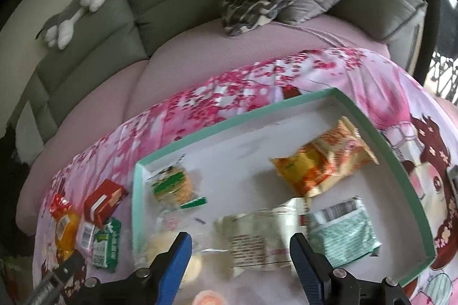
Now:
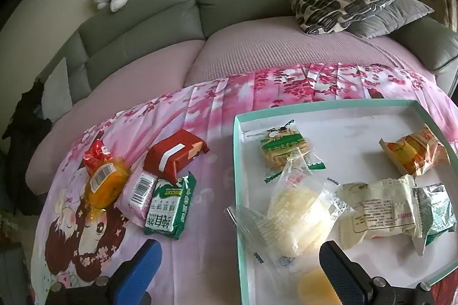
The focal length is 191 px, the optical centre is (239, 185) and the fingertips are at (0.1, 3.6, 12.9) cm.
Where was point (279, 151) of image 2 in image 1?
[164, 194]
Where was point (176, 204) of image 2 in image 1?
[105, 247]
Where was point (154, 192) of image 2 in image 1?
[94, 236]
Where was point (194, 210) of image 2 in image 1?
[121, 247]
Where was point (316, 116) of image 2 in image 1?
[209, 141]
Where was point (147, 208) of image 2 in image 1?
[92, 250]
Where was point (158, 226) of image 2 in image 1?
[99, 264]
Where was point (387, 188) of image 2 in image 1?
[257, 221]
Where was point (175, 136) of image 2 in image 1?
[100, 187]
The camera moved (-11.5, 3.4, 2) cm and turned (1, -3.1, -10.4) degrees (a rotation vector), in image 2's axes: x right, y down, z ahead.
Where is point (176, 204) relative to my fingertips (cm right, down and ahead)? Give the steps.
In image 1: (105, 247)
Lens distortion: too large to triangulate
Estimated depth: about 18.6 cm
Right of the camera: about -6.3 cm
Down from the camera: about 1.9 cm
Offset = (right, down, depth) - fingertips = (-6.3, 1.9, 18.6) - (0.1, 3.6, 12.9) = (-6.4, -1.7, 5.7) cm
Would closing now pinch that exact spot? no
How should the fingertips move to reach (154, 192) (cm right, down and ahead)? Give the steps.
In image 1: (94, 236)
Lens distortion: too large to triangulate
Estimated depth: about 20.3 cm
Right of the camera: about -9.7 cm
Down from the camera: about 0.7 cm
Offset = (right, down, depth) - fingertips = (-9.7, 0.7, 20.3) - (0.1, 3.6, 12.9) = (-9.8, -2.9, 7.4) cm
Would closing now pinch that exact spot? no
